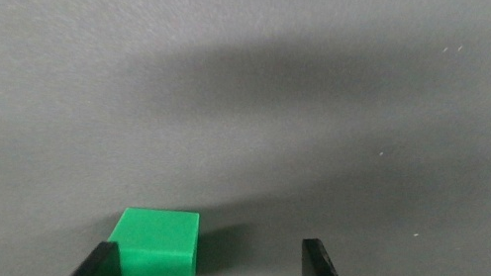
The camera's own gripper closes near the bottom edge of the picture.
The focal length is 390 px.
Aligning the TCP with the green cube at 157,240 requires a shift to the left.
